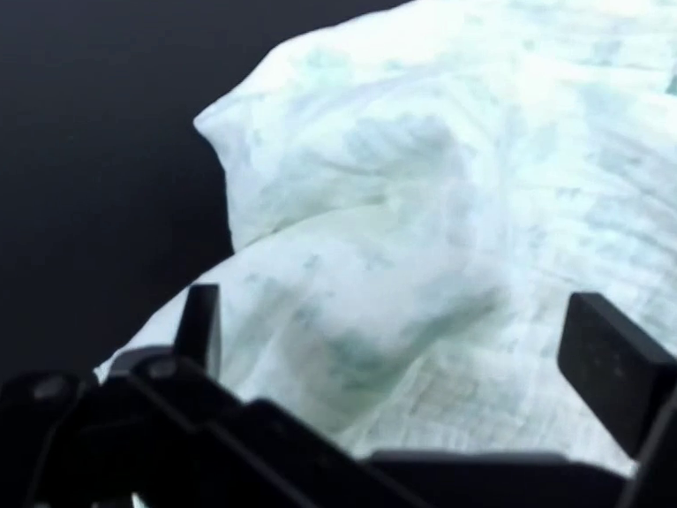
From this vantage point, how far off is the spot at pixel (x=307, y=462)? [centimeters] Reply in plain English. The z-distance from the camera to the spot at pixel (x=307, y=462) is 8.7 cm.
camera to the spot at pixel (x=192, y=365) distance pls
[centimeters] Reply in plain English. The range from the camera to the spot at pixel (x=192, y=365) is 11.7 cm.
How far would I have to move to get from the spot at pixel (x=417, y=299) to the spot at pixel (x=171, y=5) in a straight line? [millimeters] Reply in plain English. In the real scene, the spot at pixel (x=417, y=299) and the spot at pixel (x=171, y=5) are separated by 112 mm, point to point.
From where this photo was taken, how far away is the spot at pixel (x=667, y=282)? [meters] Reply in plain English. The distance between the lens and the spot at pixel (x=667, y=282) is 0.211 m.
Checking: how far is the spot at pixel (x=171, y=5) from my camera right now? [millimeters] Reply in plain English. Relative to the camera, the spot at pixel (x=171, y=5) sits at a depth of 189 mm.
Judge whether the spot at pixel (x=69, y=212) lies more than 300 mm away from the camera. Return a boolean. False
